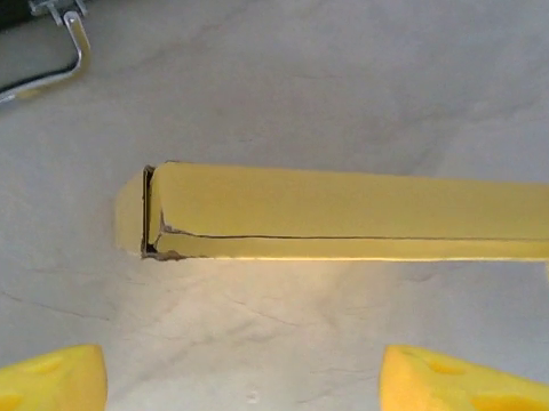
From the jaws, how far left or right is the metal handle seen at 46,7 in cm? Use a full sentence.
The side offset from the fingertips to the metal handle seen at 46,7 works out to 10 cm left.
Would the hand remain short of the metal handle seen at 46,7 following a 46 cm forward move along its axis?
No.
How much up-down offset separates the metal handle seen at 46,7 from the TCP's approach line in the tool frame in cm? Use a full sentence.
In the wrist view, the vertical jog that puts the tool tip in line with the metal handle seen at 46,7 is 6 cm up.
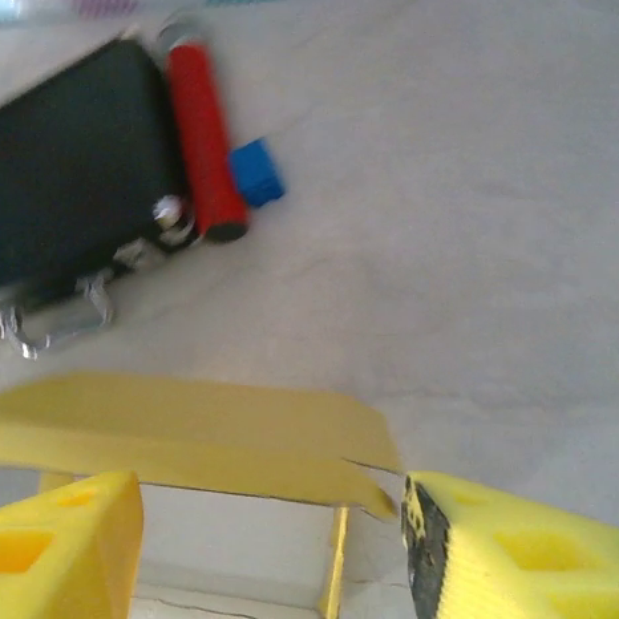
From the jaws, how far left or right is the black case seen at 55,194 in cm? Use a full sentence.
The side offset from the fingertips to the black case works out to 18 cm left.
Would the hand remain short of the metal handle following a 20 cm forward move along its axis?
Yes.
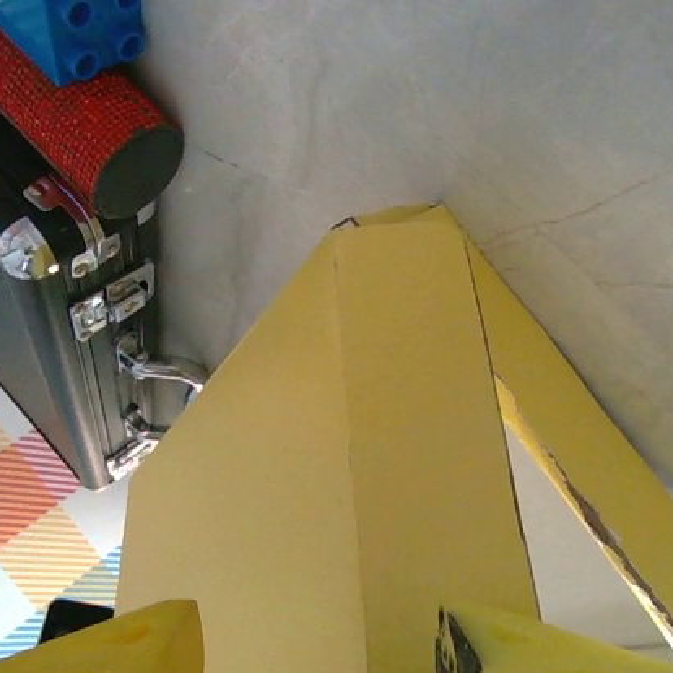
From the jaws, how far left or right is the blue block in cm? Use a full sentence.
The side offset from the fingertips to the blue block works out to 7 cm left.
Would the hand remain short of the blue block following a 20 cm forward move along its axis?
No.
